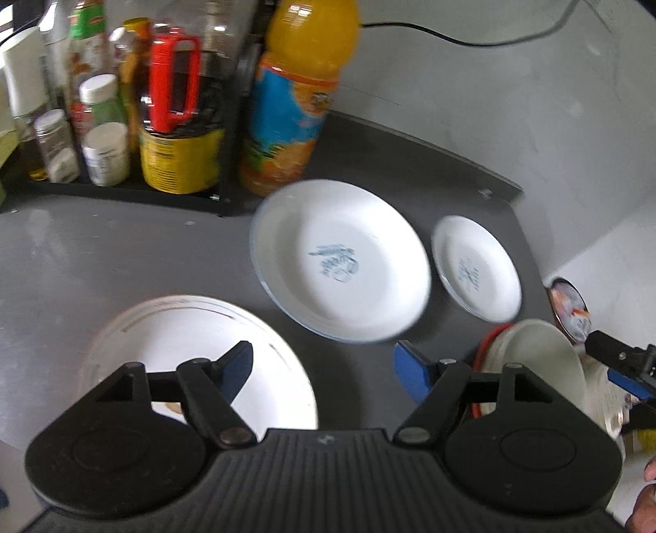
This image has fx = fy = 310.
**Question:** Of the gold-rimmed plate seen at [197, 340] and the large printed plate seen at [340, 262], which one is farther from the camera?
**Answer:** The large printed plate.

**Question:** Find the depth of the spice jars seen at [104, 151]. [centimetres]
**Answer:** ~26.1 centimetres.

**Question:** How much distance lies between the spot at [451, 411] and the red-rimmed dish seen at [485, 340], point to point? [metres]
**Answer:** ~0.248 metres.

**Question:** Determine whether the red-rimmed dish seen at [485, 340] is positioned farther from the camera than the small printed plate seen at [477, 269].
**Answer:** Nope.

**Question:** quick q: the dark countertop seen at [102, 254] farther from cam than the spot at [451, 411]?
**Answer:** Yep.

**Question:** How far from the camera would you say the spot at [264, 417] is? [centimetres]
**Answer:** ~24.7 centimetres.

